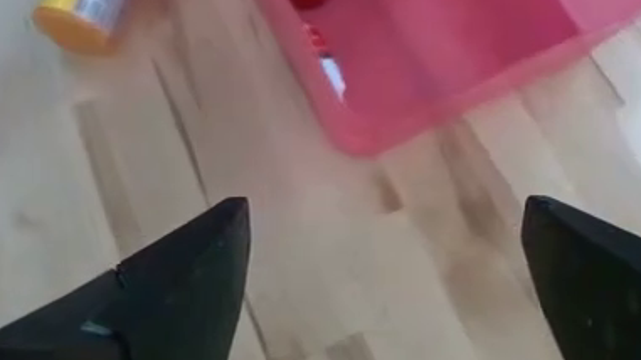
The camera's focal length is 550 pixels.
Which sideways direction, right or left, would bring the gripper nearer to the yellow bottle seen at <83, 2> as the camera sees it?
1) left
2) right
1)
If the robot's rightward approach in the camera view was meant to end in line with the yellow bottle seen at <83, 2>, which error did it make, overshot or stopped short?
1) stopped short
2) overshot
2)
